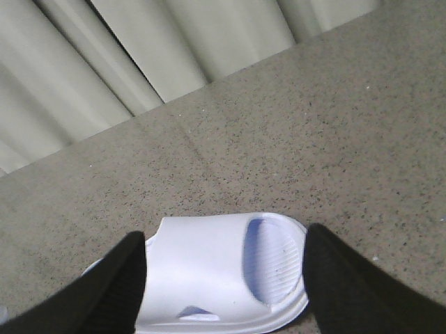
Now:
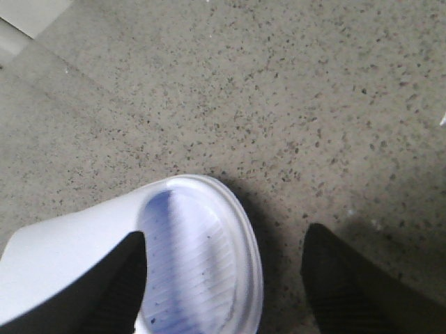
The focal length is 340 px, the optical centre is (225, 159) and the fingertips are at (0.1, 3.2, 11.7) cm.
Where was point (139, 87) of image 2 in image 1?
[245, 155]
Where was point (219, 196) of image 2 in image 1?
[298, 227]
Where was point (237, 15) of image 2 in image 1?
[324, 128]
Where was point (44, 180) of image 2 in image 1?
[159, 199]
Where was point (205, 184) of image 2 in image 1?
[289, 220]
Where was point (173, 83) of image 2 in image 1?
[271, 158]
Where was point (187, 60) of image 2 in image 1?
[283, 147]
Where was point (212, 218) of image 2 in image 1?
[288, 240]
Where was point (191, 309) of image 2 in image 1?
[267, 288]
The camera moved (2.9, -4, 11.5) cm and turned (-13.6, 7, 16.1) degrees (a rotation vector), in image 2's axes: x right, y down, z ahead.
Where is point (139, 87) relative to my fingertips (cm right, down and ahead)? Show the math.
In image 1: (245, 155)
Lens distortion: small
With the camera's turn undone = (245, 155) rotated by (13.6, -7, -16.1) degrees = (190, 74)
Disparity in x = 190 - 139 = 51 px
Pixels from centre = 190 - 225 = -35 px
Depth = (focal length · move right - pixels from centre · move ahead) / disparity = (340 · 2.9 - (-35) · 11.5) / 51 = (986 - (-402.5)) / 51 = 1388.5 / 51 = 27.2 cm
Right of the camera = (x - centre x) · depth / focal length = (139 - 225) · 27.2 / 340 = -6.9 cm
Down from the camera = (y - centre y) · depth / focal length = (87 - 159) · 27.2 / 340 = -5.8 cm
From the fingertips = (right, down, depth) - fingertips = (-6.9, -5.8, 27.2) - (0.1, 3.2, 11.7) = (-7.0, -9.0, 15.5) cm
Between the fingers? no
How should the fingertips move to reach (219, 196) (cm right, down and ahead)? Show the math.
In image 1: (298, 227)
Lens distortion: small
With the camera's turn undone = (298, 227) rotated by (13.6, -7, -16.1) degrees = (259, 129)
Disparity in y = 129 - 196 = -67 px
Pixels from centre = 129 - 159 = -30 px
Depth = (focal length · move down - pixels from centre · move ahead) / disparity = (340 · (-4) - (-30) · 11.5) / (-67) = (-1360 - (-345)) / (-67) = -1015 / (-67) = 15.1 cm
Right of the camera = (x - centre x) · depth / focal length = (219 - 225) · 15.1 / 340 = -0.3 cm
Down from the camera = (y - centre y) · depth / focal length = (196 - 159) · 15.1 / 340 = 1.6 cm
From the fingertips = (right, down, depth) - fingertips = (-0.3, 1.6, 15.1) - (0.1, 3.2, 11.7) = (-0.4, -1.6, 3.4) cm
Between the fingers? no
